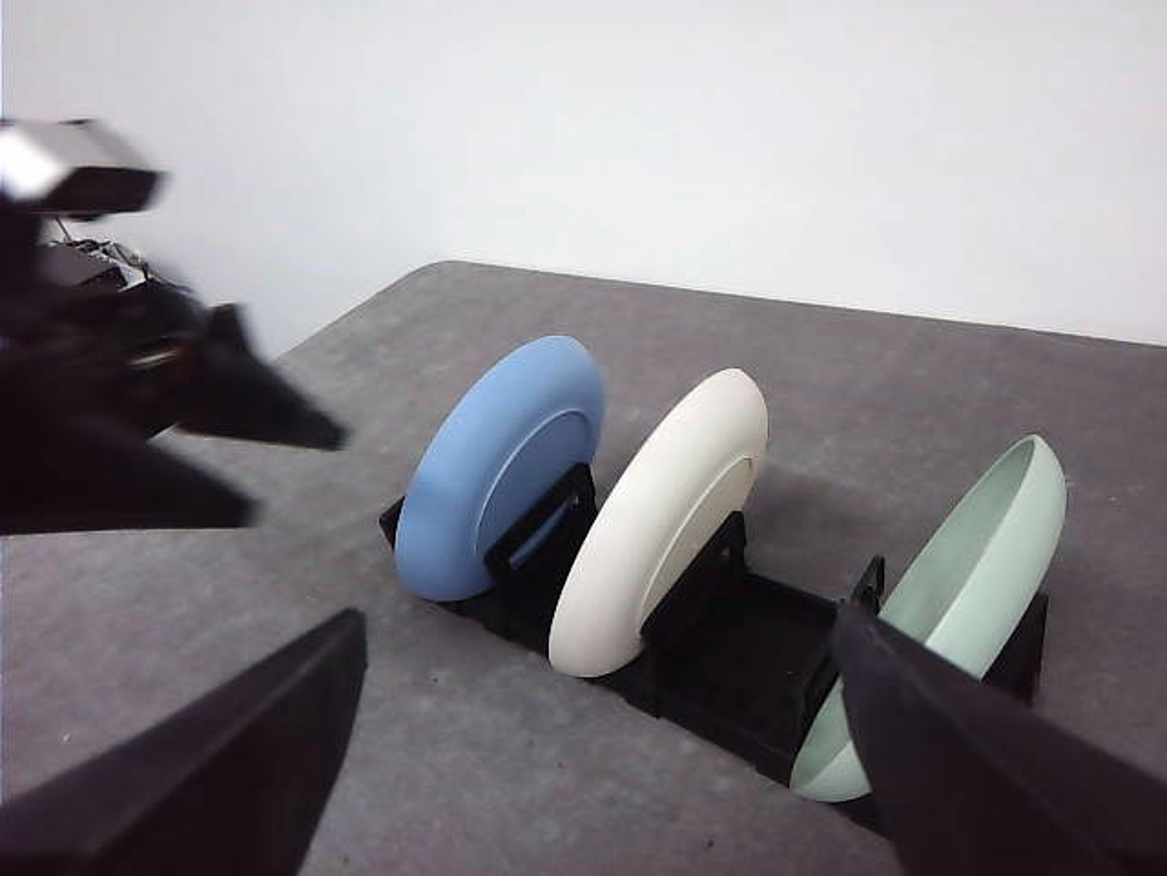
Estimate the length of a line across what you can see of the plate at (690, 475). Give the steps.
True span ≈ 18.9 cm
Edges: (557, 668), (754, 386)
Span in pixels = √((754 − 557)² + (668 − 386)²) = 344 px
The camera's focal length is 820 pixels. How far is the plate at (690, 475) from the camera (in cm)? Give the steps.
Distance = focal length × true span ÷ span in pixels = 820 × 18.9 ÷ 344 = 45.1 cm
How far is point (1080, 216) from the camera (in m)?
0.65
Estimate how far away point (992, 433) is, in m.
0.63
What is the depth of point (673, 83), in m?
0.79
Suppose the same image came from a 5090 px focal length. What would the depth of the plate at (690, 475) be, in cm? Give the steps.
Distance = focal length × true span ÷ span in pixels = 5090 × 18.9 ÷ 344 = 279.7 cm
